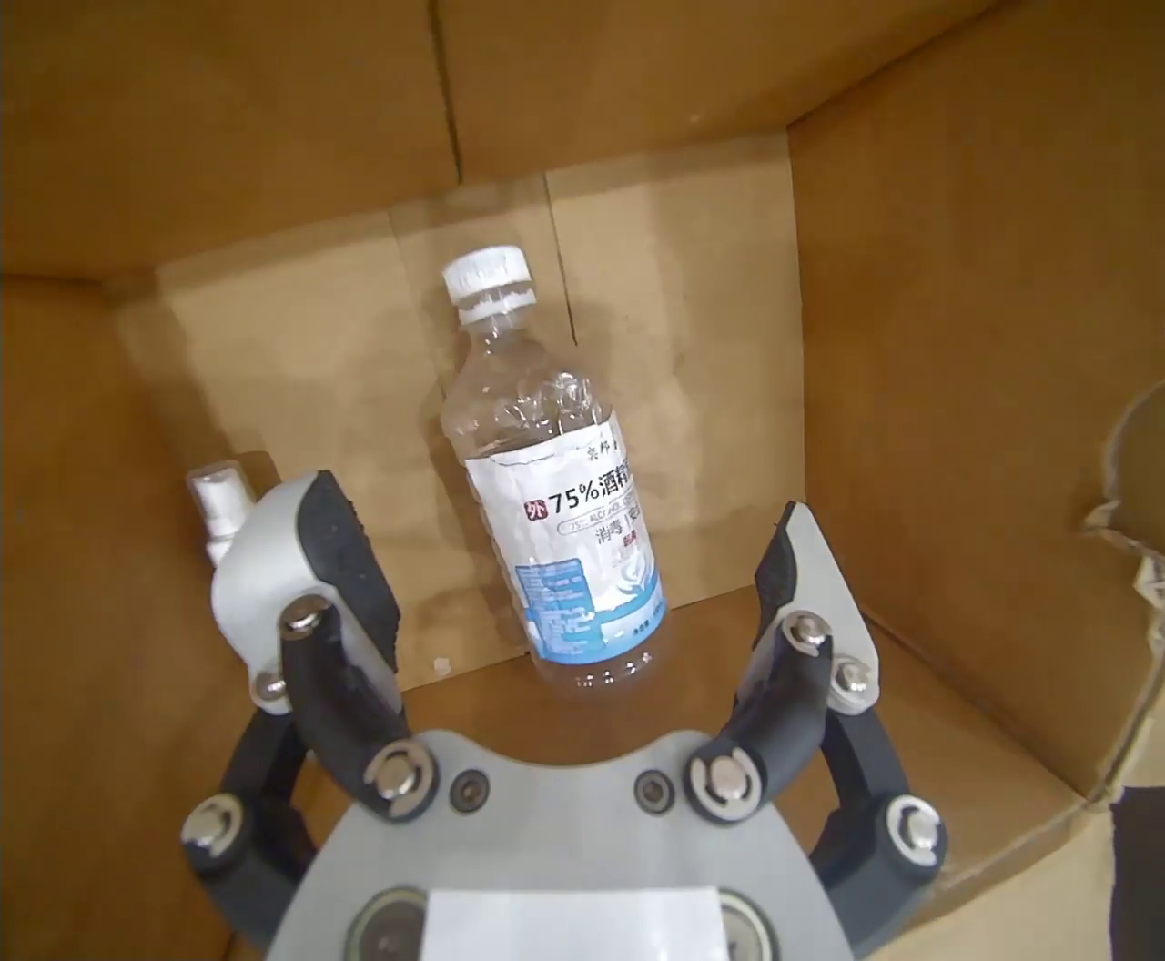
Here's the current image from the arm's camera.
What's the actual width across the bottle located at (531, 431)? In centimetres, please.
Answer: 6.0 centimetres.
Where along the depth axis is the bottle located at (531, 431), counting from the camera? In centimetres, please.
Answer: 15.4 centimetres.
